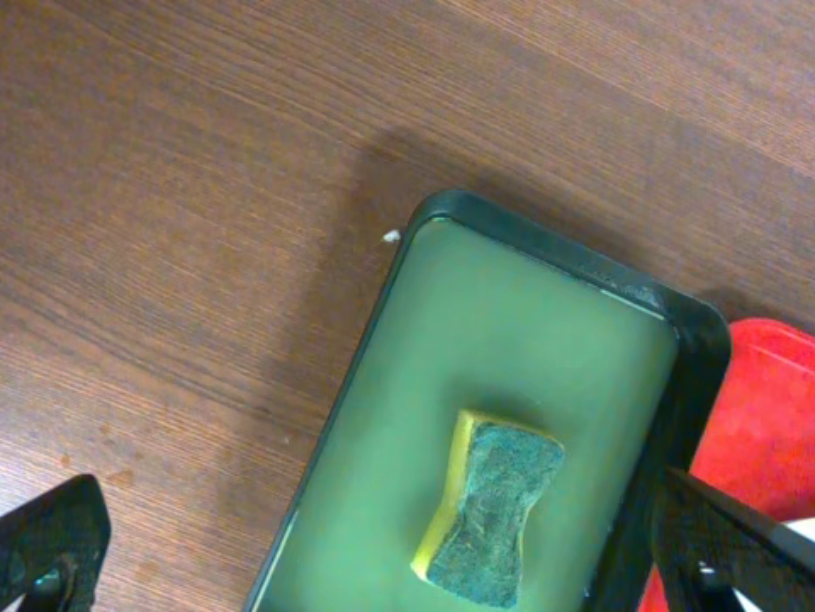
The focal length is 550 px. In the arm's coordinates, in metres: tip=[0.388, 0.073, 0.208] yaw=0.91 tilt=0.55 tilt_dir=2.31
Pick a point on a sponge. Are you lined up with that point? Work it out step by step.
Sponge: at (506, 458)
Where the gripper would land: (343, 402)
Gap right in the picture ≈ 0.086 m
Gap up in the picture ≈ -0.028 m
Picture right, in the arm's axes = (cos(yaw), sin(yaw)) = (cos(0.91), sin(0.91)) = (0.614, 0.790)
Picture up, in the arm's axes = (-sin(yaw), cos(yaw)) = (-0.790, 0.614)
Move = gap right · picture right + gap up · picture up = 0.086 · (0.614, 0.790) + (-0.028) · (-0.790, 0.614) = (0.075, 0.051) m
New position = tip + move = (0.388, 0.073) + (0.075, 0.051) = (0.463, 0.124) m
Length of the move = √(0.075² + 0.051²) = 0.091 m
Lined up (within 0.02 m)? 0.091 ≥ 0.02, so no
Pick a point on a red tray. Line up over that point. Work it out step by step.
Red tray: at (812, 442)
Where the gripper would land: (343, 402)
Gap right in the picture ≈ 0.290 m
Gap up in the picture ≈ -0.026 m
Picture right, in the arm's axes = (cos(yaw), sin(yaw)) = (cos(0.91), sin(0.91)) = (0.614, 0.790)
Picture up, in the arm's axes = (-sin(yaw), cos(yaw)) = (-0.790, 0.614)
Move = gap right · picture right + gap up · picture up = 0.290 · (0.614, 0.790) + (-0.026) · (-0.790, 0.614) = (0.199, 0.213) m
New position = tip + move = (0.388, 0.073) + (0.199, 0.213) = (0.587, 0.286) m
Length of the move = √(0.199² + 0.213²) = 0.291 m
Lined up before moving (within 0.02 m)? 0.291 ≥ 0.02, so no
